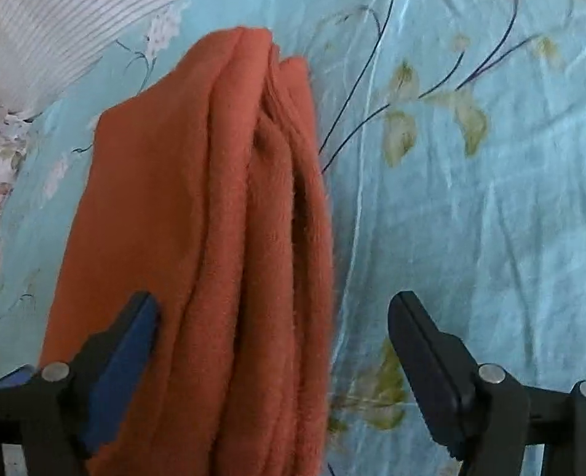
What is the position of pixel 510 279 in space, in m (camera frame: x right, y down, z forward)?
(0.074, 0.016, 0.114)

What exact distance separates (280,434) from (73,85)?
574mm

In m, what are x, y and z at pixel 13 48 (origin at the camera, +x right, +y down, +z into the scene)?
(-0.429, -0.280, 0.405)

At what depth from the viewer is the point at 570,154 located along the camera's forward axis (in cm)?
10.7

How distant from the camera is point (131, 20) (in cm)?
36.2

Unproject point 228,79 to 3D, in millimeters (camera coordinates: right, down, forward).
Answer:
(-26, -65, 145)

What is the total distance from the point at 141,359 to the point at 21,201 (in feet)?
1.86

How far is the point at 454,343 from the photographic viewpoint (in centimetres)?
8.6

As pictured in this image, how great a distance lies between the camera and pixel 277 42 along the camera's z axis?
23.9 centimetres

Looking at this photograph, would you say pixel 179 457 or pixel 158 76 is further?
pixel 158 76

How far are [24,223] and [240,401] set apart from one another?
0.52 m

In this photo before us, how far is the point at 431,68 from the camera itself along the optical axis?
6.05 inches

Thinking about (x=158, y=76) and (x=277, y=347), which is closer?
(x=277, y=347)

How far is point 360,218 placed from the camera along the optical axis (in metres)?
0.16

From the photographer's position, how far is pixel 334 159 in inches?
6.96

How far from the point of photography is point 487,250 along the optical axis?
121 mm

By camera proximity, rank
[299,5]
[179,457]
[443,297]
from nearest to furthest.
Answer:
[179,457]
[443,297]
[299,5]

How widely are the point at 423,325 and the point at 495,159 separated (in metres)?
0.07

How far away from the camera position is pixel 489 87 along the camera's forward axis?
0.13 m

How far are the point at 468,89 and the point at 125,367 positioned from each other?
0.528 feet

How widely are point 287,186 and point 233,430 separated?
3.37 inches

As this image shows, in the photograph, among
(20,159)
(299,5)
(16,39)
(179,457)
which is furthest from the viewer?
(20,159)

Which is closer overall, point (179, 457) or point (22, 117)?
point (179, 457)
